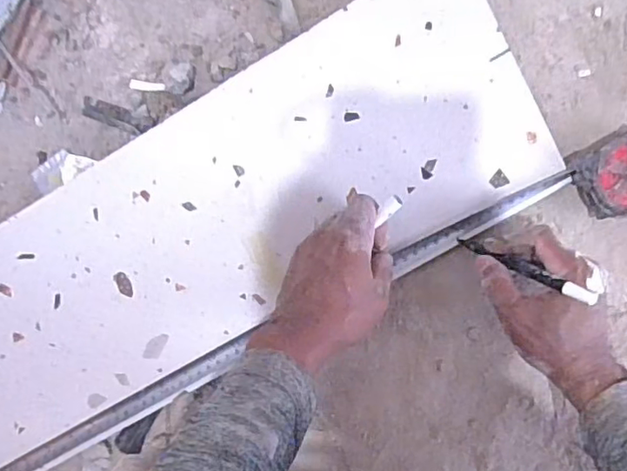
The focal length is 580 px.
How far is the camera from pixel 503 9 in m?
0.511

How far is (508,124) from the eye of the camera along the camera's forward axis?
48.7 centimetres

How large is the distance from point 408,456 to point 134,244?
314mm

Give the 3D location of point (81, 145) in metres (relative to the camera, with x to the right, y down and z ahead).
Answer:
(-0.210, -0.075, 0.551)

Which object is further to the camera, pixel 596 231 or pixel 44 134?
pixel 44 134

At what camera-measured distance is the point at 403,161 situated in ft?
1.626

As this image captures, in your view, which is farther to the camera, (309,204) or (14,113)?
(14,113)

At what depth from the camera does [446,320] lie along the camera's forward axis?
0.509m

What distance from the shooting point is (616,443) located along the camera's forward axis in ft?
1.232

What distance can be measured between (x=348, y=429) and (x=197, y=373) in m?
0.148

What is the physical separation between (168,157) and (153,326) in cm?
14.8

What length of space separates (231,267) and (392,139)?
175mm

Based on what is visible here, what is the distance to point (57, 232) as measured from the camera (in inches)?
20.49

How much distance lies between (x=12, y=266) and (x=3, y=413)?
0.140 metres

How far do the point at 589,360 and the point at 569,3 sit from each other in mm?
300

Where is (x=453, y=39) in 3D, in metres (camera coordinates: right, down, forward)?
(0.114, -0.153, 0.490)

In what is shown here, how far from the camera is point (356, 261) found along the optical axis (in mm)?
417

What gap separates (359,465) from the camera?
515 millimetres

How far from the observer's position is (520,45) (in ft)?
1.666

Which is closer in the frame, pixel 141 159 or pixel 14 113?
pixel 141 159

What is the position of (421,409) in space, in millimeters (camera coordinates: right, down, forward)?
(100, 163, 510)
